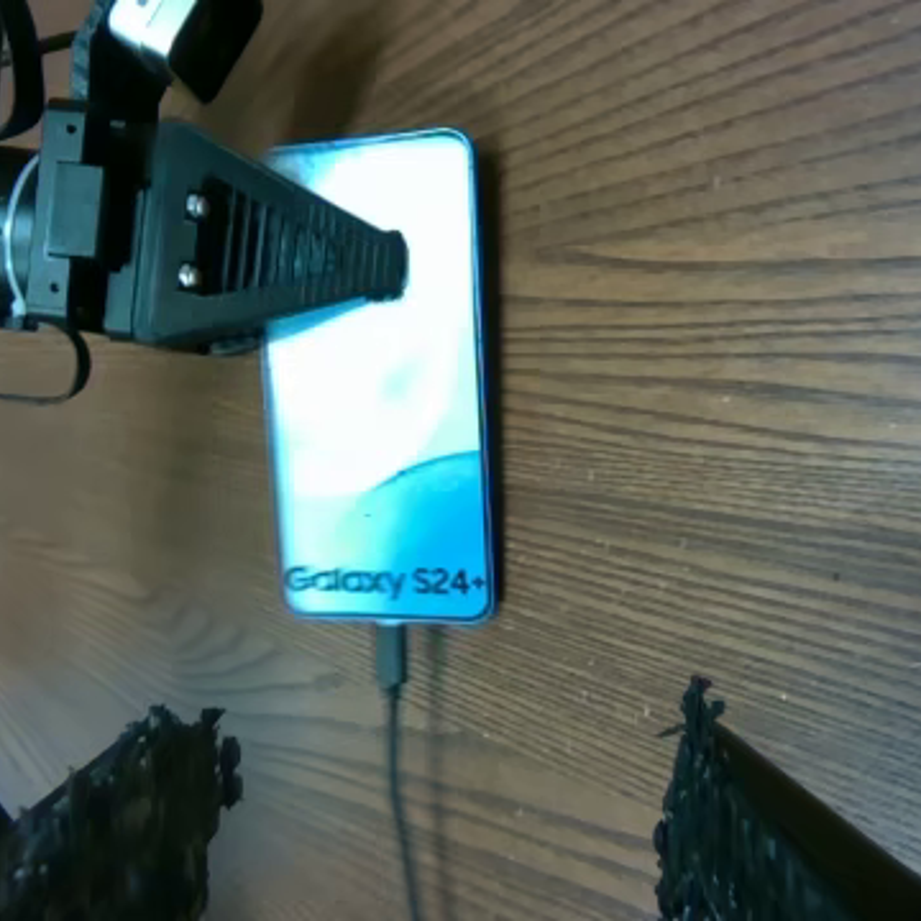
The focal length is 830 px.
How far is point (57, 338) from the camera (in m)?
0.571
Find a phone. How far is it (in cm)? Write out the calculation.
Position in the image: (374, 367)
Edges: (365, 140), (386, 620)
Apparent size = sqrt((386 - 365)**2 + (620 - 140)**2) = 480 px
Real size ~ 15.7 cm
Depth = focal length * real size / apparent size = 830 * 15.7 / 480 = 27.1 cm
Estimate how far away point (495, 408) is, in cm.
27.5
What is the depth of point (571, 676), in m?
0.257
